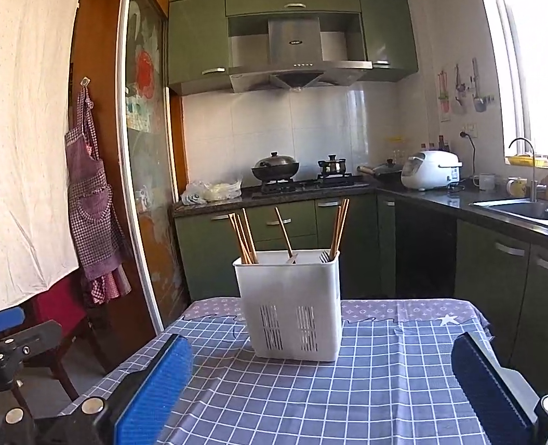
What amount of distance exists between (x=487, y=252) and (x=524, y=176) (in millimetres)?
707

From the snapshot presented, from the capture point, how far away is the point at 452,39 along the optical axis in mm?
1585

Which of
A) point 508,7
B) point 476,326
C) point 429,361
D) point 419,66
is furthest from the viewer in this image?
point 419,66

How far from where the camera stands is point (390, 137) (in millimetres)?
2428

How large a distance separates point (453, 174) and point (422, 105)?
800mm

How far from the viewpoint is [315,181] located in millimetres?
2128

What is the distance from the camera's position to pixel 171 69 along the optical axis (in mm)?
1906

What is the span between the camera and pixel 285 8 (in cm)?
185.3

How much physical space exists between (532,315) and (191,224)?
1787 millimetres

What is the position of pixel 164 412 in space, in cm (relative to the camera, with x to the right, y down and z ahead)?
(-3.8, 6.0, 8.6)

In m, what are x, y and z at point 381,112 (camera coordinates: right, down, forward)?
(0.846, -0.914, 2.399)

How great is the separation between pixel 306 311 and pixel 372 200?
1650 millimetres

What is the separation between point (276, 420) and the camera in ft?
1.075

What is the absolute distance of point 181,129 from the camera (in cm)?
230.2

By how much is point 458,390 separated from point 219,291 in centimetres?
183.6

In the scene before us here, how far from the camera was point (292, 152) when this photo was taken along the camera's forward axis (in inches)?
95.21

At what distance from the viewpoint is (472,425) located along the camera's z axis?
0.813ft

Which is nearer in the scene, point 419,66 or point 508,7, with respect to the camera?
point 508,7

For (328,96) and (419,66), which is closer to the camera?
(419,66)

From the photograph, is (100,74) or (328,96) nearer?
(100,74)

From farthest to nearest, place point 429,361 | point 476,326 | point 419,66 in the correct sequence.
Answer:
point 419,66
point 476,326
point 429,361

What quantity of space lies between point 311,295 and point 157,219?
146.4 cm

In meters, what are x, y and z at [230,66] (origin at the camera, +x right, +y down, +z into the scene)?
(-0.311, -1.034, 1.935)
